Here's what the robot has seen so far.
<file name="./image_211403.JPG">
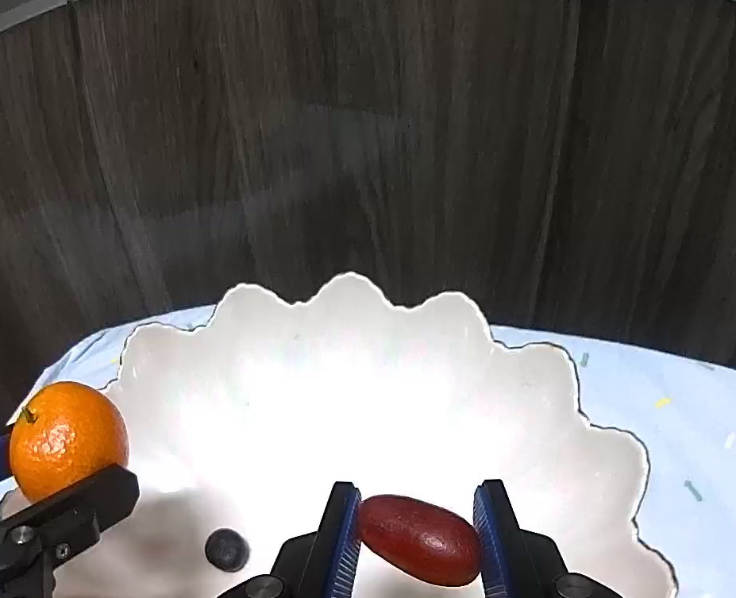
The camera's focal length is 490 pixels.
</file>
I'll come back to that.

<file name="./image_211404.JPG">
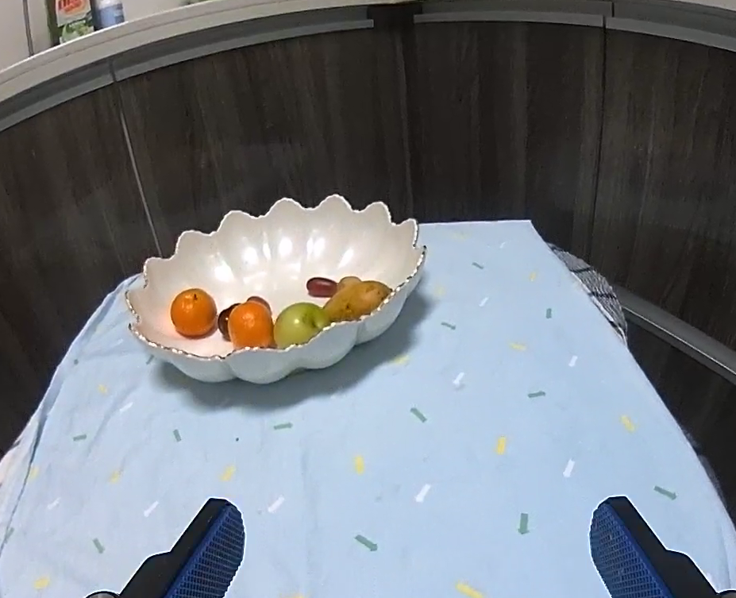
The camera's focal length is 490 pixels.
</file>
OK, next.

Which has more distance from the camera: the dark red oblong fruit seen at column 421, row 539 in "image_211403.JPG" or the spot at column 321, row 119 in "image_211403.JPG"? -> The spot at column 321, row 119 in "image_211403.JPG"
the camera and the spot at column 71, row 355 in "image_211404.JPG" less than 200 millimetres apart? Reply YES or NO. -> NO
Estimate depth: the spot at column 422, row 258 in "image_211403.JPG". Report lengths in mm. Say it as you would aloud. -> Five hundred two millimetres
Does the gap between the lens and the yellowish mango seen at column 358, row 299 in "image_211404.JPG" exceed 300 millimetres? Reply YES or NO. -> YES
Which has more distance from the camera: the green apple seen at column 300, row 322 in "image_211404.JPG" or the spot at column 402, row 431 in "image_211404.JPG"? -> The green apple seen at column 300, row 322 in "image_211404.JPG"
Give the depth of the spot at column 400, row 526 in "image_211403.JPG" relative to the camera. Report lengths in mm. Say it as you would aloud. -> Ninety-nine millimetres
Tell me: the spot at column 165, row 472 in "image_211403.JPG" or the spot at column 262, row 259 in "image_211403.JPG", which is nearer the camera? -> The spot at column 165, row 472 in "image_211403.JPG"
